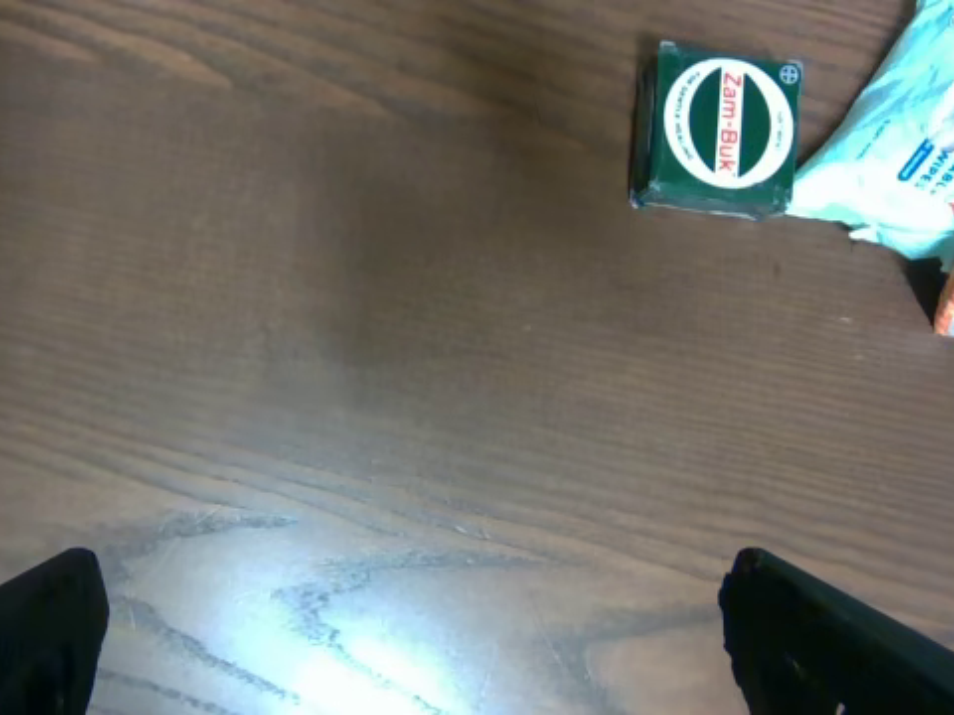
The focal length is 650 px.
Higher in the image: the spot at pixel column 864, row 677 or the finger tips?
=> In the image, the finger tips appear higher than the spot at pixel column 864, row 677.
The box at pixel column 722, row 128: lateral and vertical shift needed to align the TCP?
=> The in-plane displacement between the gripper axis and the box at pixel column 722, row 128 amounts to 12.8 cm right and 4.1 cm up.
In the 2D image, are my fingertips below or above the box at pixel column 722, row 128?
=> In the 2D image, the fingertips are below the box at pixel column 722, row 128.
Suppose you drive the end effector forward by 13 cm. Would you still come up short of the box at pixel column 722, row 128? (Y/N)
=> Y.
